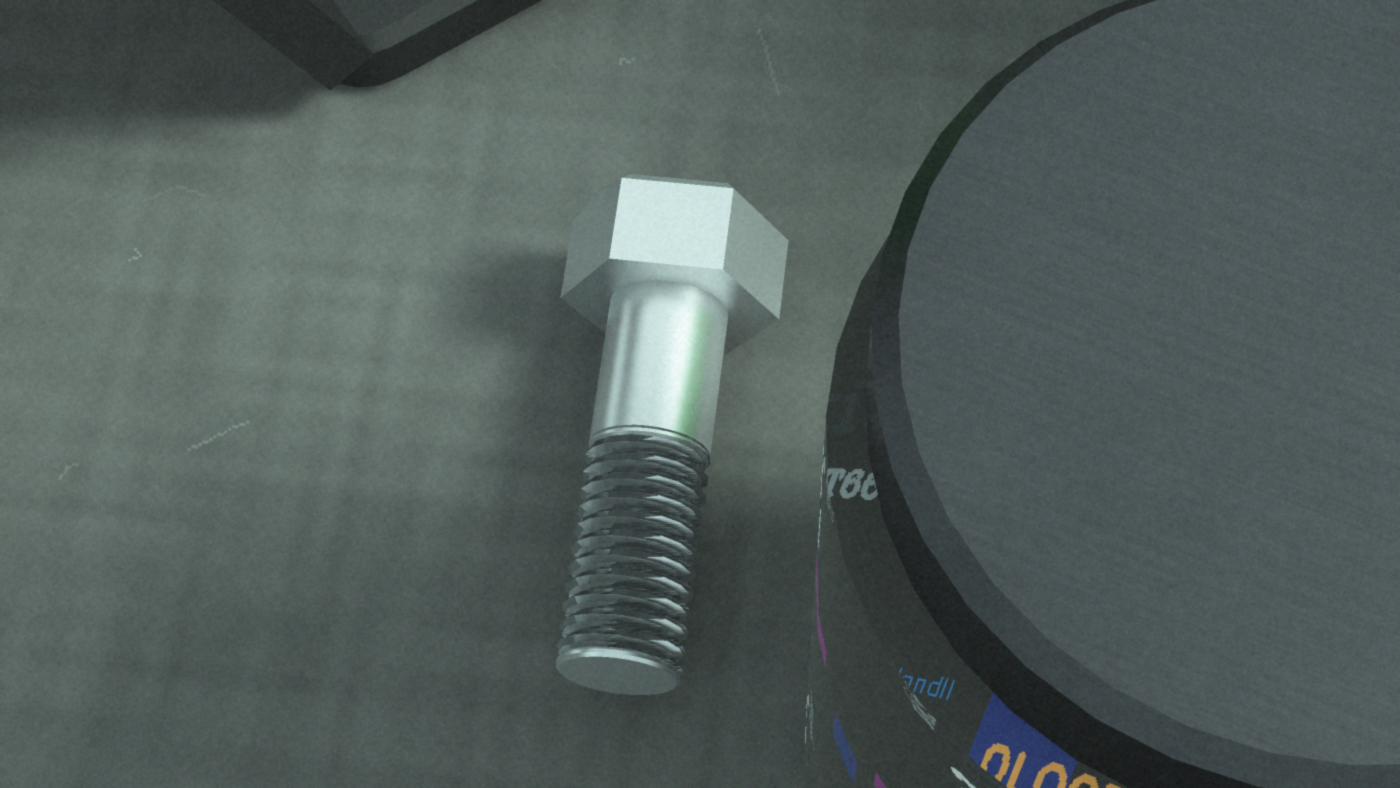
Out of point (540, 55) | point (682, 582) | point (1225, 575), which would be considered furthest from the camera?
point (540, 55)

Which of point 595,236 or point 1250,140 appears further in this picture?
point 595,236

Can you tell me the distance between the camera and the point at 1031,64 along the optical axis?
186 millimetres

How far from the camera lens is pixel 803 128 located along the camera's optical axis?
32.6cm

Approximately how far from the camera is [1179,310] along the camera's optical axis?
176 millimetres

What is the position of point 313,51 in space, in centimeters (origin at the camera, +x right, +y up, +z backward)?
(-5.2, 4.6, -31.2)

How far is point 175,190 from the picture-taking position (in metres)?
0.32

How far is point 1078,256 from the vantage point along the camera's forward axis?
0.18 metres

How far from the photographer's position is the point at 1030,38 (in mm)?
331

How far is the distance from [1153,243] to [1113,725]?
0.04 meters

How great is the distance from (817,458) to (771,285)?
0.02 meters

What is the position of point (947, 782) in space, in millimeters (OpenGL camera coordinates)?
(21, -33, -193)

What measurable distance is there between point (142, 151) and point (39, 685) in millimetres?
79

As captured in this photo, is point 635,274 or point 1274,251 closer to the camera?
point 1274,251

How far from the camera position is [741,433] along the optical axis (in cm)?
30.6

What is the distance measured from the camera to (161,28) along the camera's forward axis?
1.100 ft

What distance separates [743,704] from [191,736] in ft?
0.23

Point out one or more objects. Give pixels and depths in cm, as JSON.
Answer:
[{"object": "bolt", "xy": [655, 409], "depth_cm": 28.6}]
